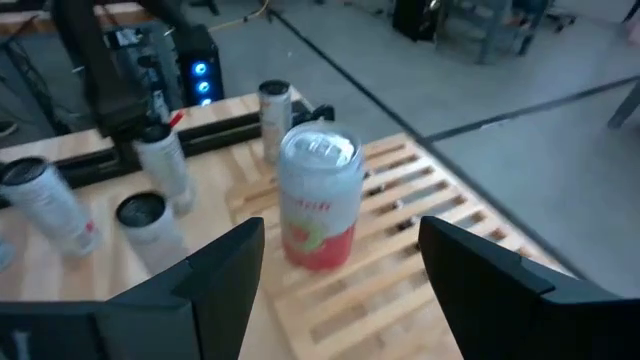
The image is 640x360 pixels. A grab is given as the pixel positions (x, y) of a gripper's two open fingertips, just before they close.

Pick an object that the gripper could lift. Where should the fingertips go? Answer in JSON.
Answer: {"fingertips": [[115, 242], [182, 211]]}

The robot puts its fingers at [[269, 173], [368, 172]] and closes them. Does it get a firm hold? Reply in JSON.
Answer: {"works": true}

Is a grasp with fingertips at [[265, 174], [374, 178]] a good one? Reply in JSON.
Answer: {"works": true}

